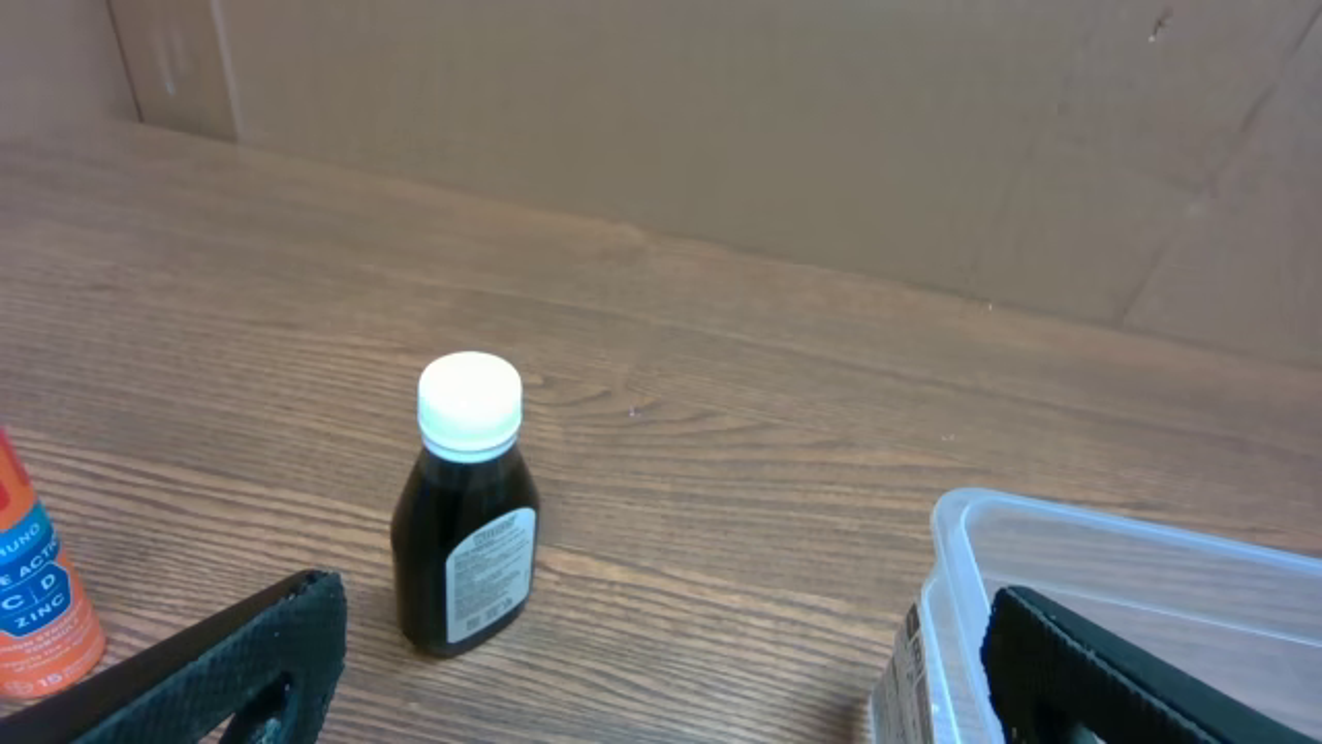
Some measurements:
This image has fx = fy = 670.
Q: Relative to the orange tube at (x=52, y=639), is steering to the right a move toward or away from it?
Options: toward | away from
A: away from
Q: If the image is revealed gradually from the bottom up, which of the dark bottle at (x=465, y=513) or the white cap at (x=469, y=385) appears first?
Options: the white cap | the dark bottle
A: the dark bottle
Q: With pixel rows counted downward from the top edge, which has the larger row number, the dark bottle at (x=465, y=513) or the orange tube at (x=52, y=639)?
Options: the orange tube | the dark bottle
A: the orange tube
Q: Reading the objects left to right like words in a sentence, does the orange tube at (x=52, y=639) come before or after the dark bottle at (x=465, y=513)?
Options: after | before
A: before
